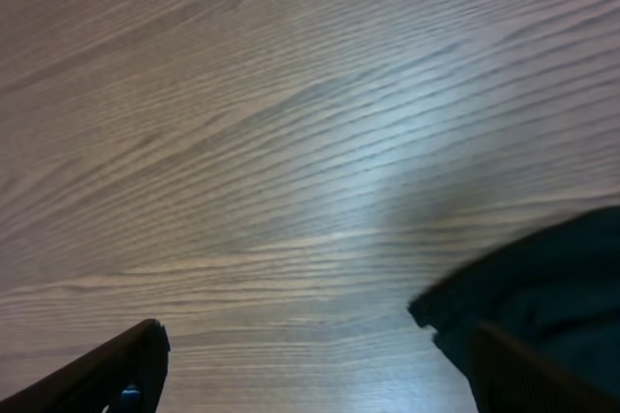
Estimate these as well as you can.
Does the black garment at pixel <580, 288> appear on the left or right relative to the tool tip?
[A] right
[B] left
A

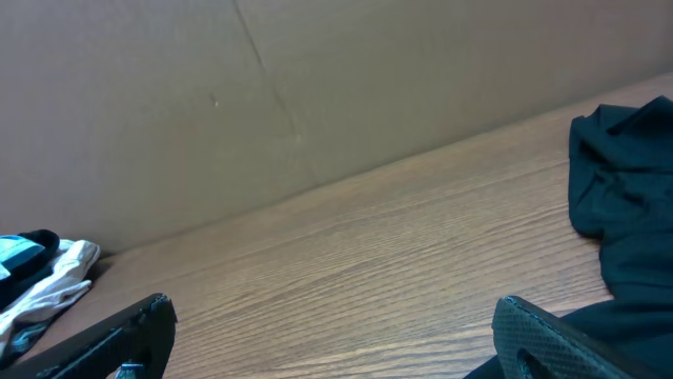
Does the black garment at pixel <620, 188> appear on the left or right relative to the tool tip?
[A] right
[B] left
A

